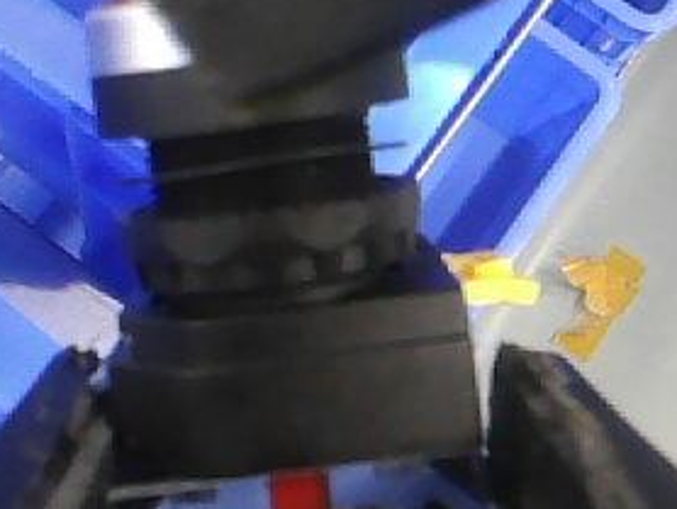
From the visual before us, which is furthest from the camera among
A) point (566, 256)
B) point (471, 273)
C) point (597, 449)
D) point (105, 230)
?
point (566, 256)

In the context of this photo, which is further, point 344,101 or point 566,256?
point 566,256

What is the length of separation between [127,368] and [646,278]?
1.20 meters

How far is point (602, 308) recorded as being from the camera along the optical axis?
1238mm

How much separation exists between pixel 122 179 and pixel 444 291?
0.641ft

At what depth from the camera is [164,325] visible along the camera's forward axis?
10.6 cm

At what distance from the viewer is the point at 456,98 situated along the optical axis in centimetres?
25.2

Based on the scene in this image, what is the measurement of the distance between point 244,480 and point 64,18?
167 mm

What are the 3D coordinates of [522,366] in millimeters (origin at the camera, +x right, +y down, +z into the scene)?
(17, 10, 113)

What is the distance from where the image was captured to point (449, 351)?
0.353 ft

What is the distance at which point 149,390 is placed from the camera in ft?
0.35

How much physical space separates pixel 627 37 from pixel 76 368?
0.86m

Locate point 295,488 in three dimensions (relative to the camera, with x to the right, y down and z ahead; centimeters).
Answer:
(-0.4, 2.1, 10.8)

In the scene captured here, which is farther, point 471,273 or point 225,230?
point 471,273

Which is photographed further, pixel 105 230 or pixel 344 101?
pixel 105 230

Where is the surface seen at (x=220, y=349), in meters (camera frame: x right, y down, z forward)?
(-0.010, 0.008, 0.105)

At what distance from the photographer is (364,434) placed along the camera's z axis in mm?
106

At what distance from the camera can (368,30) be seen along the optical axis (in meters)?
0.07

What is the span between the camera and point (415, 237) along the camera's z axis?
4.67 inches

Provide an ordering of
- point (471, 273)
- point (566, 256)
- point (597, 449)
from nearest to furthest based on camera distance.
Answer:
point (597, 449), point (471, 273), point (566, 256)

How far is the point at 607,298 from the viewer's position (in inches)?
48.91

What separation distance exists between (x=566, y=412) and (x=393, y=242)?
0.02 metres
